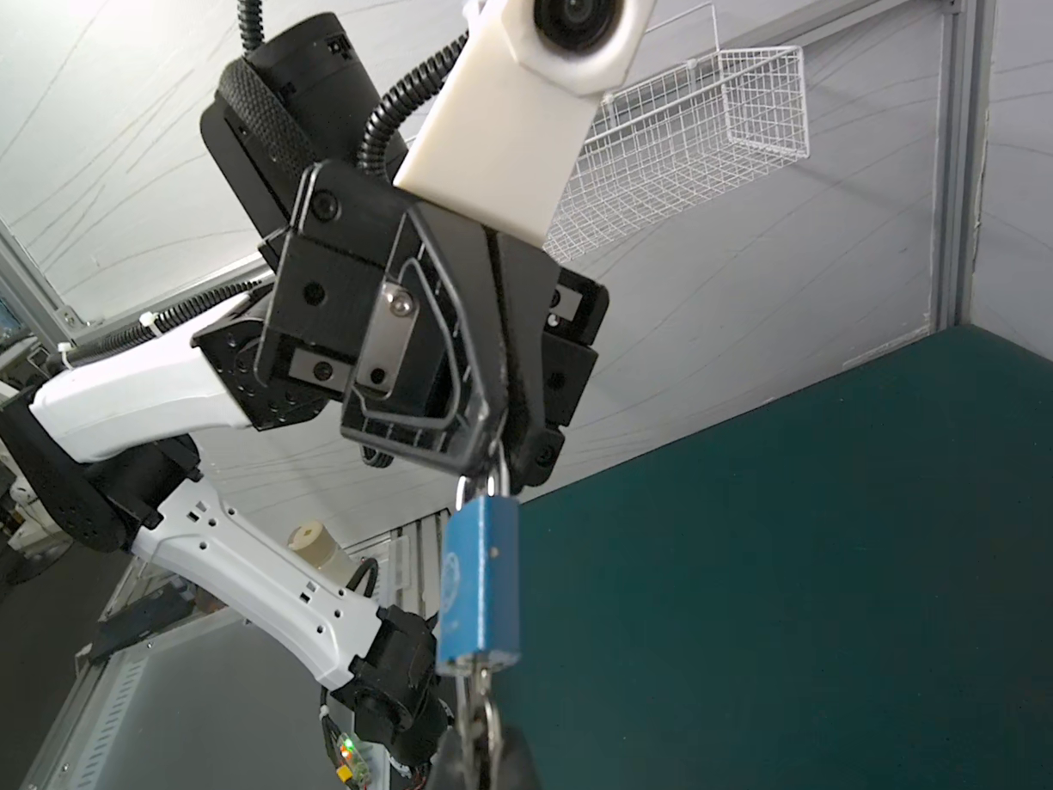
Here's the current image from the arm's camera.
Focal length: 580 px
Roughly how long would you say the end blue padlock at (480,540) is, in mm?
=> About 24 millimeters.
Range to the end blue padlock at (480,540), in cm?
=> About 9.8 centimeters.
